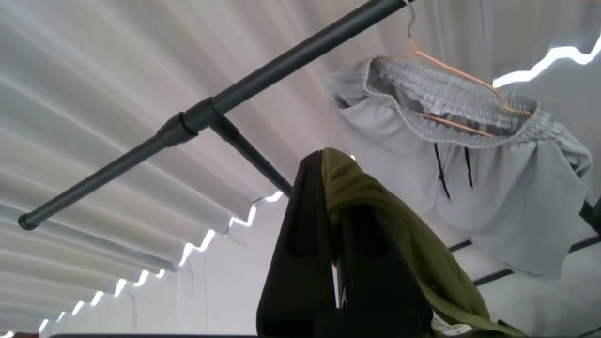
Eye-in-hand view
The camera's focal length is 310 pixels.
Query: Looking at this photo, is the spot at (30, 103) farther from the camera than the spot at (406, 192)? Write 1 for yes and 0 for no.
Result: 1
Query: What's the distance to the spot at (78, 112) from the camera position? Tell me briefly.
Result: The depth is 1035mm.
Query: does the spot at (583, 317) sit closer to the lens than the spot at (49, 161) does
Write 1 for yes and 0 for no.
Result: 1
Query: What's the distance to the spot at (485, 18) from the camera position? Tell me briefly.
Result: 1087mm or so.
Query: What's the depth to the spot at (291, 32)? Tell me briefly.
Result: 992mm.
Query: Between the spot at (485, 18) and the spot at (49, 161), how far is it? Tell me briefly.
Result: They're about 1707mm apart.
